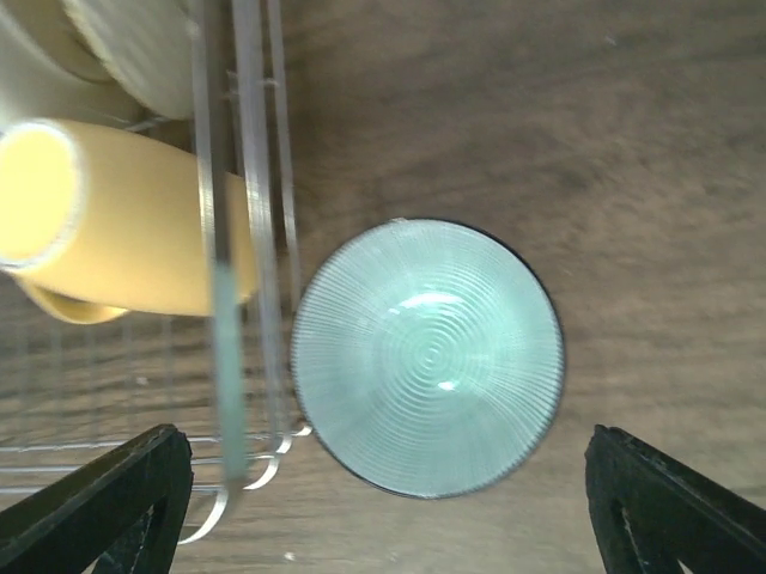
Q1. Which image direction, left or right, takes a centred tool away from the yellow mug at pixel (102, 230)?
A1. right

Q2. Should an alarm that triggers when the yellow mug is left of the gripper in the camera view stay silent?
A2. no

